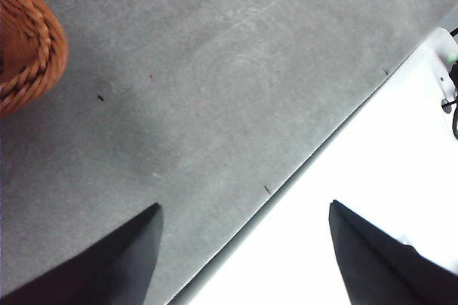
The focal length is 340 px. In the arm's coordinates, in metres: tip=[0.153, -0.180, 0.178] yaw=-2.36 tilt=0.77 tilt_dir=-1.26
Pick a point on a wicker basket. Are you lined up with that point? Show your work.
Wicker basket: pixel (26, 43)
Where the gripper would land if it went straight down: (165, 226)
Offset right in the image ≈ -0.099 m
Offset up in the image ≈ 0.102 m
Image right, in the arm's axes = (cos(yaw), sin(yaw)) = (cos(-2.36), sin(-2.36)) = (-0.710, -0.704)
Image up, in the arm's axes = (-sin(yaw), cos(yaw)) = (0.704, -0.710)
Move = offset right × image right + offset up × image up = -0.099 × (-0.710, -0.704) + 0.102 × (0.704, -0.710) = (0.142, -0.003) m
New position = tip + move = (0.153, -0.180) + (0.142, -0.003) = (0.295, -0.183) m
Length of the move = √(0.142² + (-0.003)²) = 0.142 m
Lined up (within 0.02 m)? 0.142 ≥ 0.02, so no
